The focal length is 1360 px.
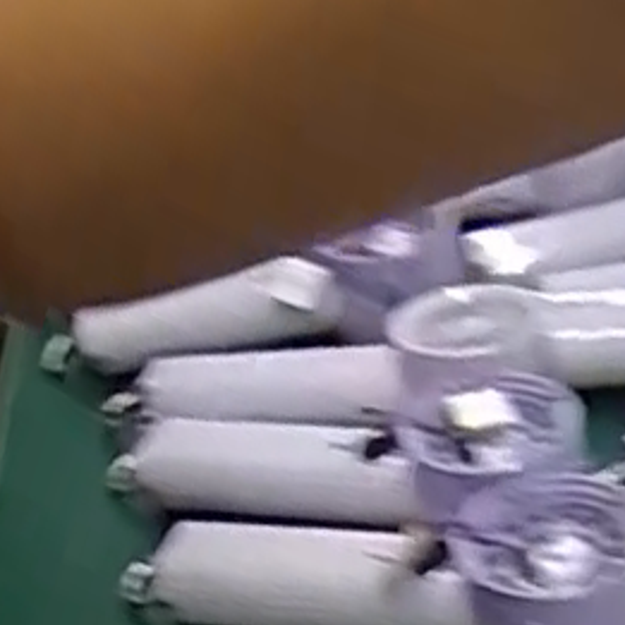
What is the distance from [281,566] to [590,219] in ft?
0.91

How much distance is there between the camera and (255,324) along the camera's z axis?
2.010ft

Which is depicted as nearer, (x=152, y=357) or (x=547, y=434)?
(x=547, y=434)

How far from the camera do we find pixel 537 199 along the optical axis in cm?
70.4

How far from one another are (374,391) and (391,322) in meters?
0.04

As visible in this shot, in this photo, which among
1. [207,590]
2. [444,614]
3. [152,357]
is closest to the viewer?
[444,614]

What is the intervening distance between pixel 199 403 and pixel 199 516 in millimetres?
63

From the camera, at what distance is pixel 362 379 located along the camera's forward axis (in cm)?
55.8

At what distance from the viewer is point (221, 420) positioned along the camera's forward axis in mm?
561

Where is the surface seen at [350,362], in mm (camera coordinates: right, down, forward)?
(16, 21, 568)

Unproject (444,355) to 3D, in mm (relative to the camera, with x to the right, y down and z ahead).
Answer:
(52, 17, 538)

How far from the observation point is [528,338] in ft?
1.77

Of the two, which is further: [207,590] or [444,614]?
[207,590]

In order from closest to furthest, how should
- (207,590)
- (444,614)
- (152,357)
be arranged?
(444,614) < (207,590) < (152,357)

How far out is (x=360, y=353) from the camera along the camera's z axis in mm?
569

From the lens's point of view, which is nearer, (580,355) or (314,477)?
(314,477)

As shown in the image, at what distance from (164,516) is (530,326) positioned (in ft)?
0.54

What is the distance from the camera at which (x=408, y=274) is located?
2.004 feet

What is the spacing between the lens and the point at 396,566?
0.47m

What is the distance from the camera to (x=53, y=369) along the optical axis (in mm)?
637

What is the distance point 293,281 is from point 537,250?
0.516 ft

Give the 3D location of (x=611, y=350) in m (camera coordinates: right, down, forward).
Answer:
(0.134, 0.017, 0.602)

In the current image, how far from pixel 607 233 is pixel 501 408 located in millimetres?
197
